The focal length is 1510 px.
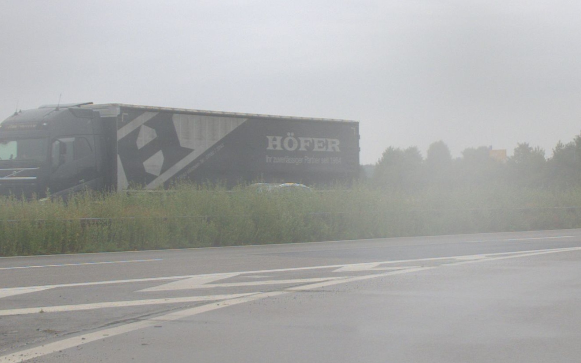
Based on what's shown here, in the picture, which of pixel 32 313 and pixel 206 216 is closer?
pixel 32 313

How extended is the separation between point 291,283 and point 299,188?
67.3 feet

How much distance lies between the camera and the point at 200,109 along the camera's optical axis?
48.7 m

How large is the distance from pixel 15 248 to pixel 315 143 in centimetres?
2384

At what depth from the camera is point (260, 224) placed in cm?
3782

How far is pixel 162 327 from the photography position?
15.0 meters

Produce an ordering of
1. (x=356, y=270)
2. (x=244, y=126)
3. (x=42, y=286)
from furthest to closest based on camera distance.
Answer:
(x=244, y=126)
(x=356, y=270)
(x=42, y=286)

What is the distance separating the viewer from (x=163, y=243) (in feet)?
114

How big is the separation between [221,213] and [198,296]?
1806 centimetres

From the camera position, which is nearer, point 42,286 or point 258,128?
point 42,286

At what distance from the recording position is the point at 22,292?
19506 mm

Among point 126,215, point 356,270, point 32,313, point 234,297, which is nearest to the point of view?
point 32,313

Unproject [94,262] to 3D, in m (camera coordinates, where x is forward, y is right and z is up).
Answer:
(26.95, -3.49, -1.43)

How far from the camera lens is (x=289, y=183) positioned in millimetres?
42061

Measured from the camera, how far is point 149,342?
1377 centimetres

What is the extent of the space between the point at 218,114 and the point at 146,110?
131 inches

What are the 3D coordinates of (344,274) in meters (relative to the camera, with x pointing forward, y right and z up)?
(24.12, 0.86, -1.47)

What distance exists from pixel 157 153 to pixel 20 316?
30.6 metres

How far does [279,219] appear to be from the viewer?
126 feet

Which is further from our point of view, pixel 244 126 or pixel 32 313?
pixel 244 126

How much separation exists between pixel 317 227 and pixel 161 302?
21.7m

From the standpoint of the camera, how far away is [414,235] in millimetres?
43667

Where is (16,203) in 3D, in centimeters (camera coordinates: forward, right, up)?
(3209, -581, -47)
